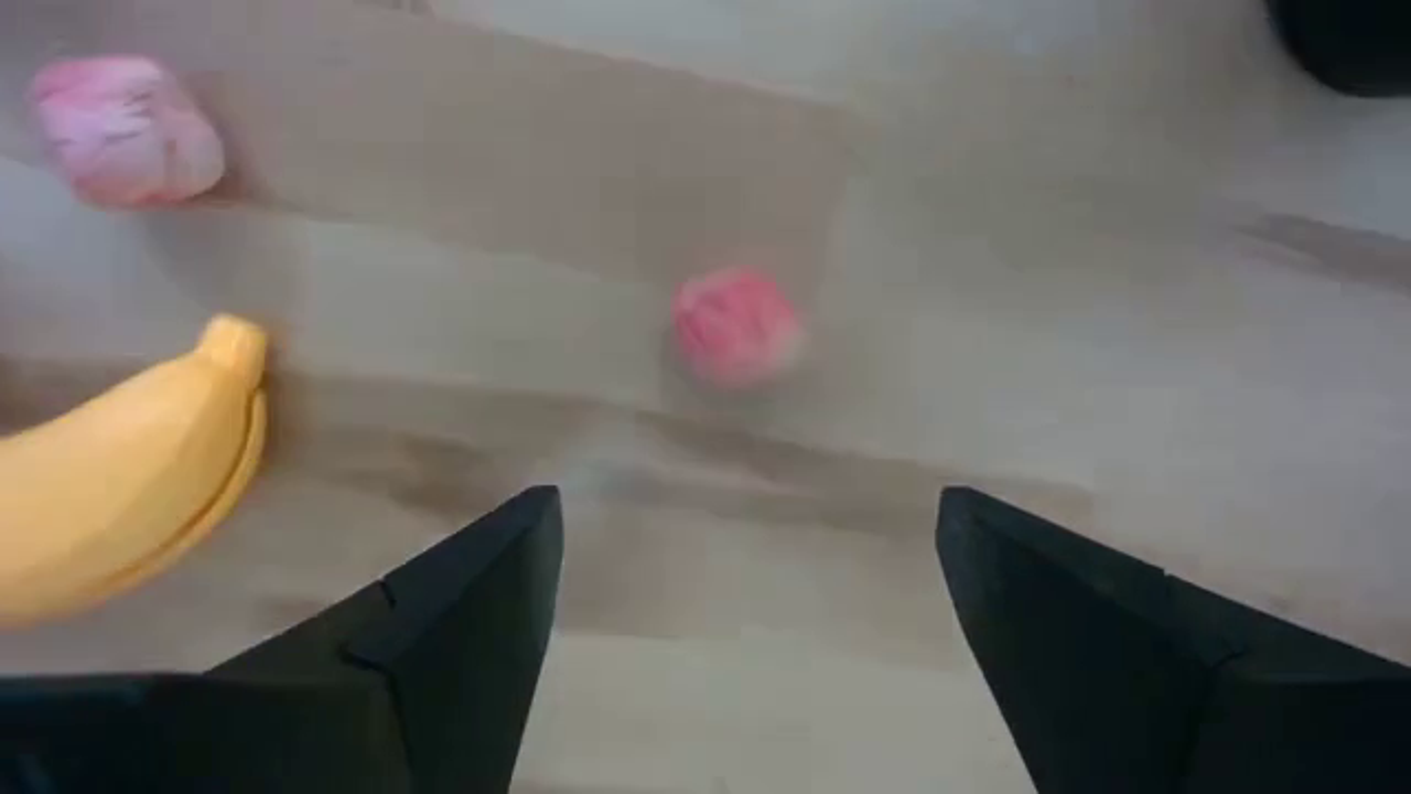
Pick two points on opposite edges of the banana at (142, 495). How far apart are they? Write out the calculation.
Physical span ≈ 3.4 cm
Endpoints: (89, 400), (178, 558)
Apparent span = √((178 − 89)² + (558 − 400)²) = 181 px
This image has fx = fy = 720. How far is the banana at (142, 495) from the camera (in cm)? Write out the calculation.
Depth = focal length × physical span / apparent span = 720 × 3.4 / 181 = 13.5 cm
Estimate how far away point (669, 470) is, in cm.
16.9
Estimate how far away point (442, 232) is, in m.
0.15
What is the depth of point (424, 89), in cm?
14.6
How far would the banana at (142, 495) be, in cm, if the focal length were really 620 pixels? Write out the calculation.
Depth = focal length × physical span / apparent span = 620 × 3.4 / 181 = 11.6 cm
